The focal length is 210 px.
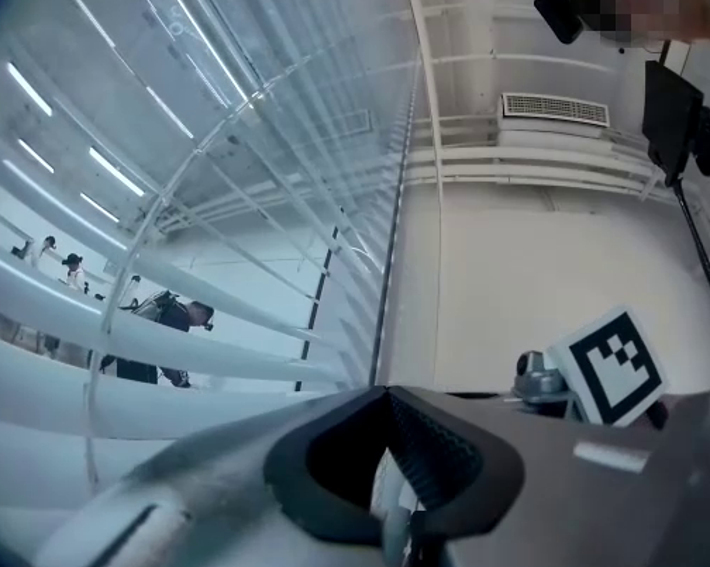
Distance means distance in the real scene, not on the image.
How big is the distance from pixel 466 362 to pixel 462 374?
0.297ft

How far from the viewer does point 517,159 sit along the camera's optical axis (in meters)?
1.300

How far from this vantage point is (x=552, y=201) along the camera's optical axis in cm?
149.6

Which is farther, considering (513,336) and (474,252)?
(474,252)

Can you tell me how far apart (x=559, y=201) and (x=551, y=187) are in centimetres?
21.0

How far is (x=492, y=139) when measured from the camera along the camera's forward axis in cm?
147.5

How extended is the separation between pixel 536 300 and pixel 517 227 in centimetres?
67.1

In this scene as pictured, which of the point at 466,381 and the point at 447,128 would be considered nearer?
the point at 466,381

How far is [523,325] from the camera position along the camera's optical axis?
123.9 centimetres

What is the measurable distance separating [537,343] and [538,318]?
18.9 cm

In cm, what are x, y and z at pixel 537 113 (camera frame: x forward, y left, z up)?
(97.1, -133.4, 128.4)

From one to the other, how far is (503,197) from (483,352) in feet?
4.774

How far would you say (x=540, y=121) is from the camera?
1.031 meters

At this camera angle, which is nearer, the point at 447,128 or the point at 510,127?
the point at 510,127

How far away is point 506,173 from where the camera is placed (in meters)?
1.345

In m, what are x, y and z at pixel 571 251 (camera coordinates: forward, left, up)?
(1.282, -1.844, 0.264)

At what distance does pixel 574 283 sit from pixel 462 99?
6.242 feet

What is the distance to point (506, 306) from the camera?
1.318 metres

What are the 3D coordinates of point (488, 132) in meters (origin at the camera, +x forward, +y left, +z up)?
(1.432, -1.170, 1.364)

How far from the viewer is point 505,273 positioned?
4.582ft

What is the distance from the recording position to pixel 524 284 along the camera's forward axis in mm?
1325
